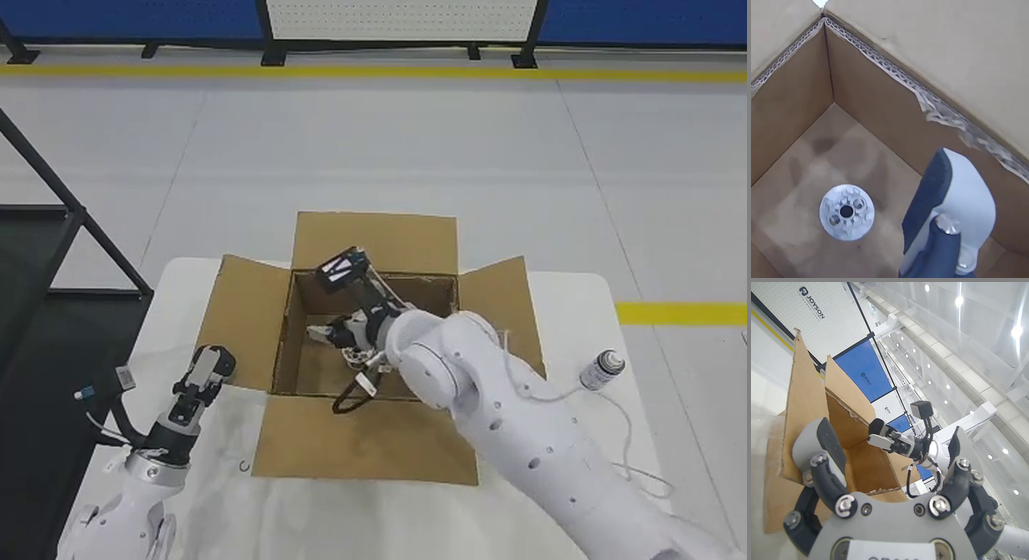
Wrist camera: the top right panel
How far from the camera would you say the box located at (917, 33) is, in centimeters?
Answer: about 17.3 cm
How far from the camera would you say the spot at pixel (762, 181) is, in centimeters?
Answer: about 27.8 cm
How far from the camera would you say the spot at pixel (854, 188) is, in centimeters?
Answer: about 25.0 cm
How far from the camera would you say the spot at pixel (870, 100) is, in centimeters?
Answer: about 24.2 cm
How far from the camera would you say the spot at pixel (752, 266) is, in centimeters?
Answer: about 22.3 cm
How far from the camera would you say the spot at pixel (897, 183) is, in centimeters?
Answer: about 30.4 cm
